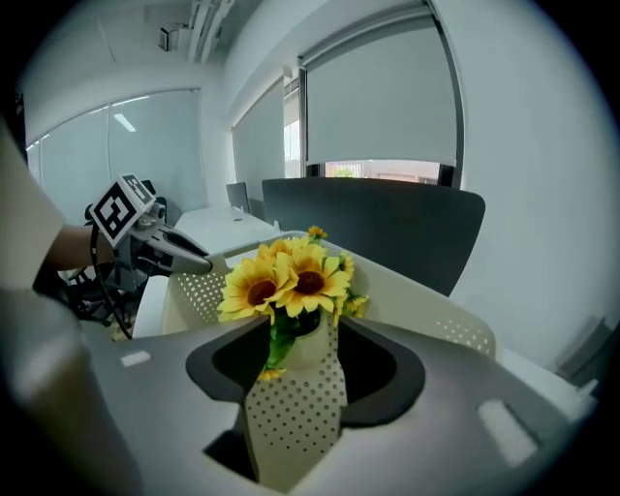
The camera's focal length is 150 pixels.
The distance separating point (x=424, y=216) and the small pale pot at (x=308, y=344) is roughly 267 mm.
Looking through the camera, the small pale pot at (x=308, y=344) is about 162 mm away.
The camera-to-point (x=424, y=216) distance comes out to 209 mm.
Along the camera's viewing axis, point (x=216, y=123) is 1295 mm out.
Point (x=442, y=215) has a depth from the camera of 185 mm.
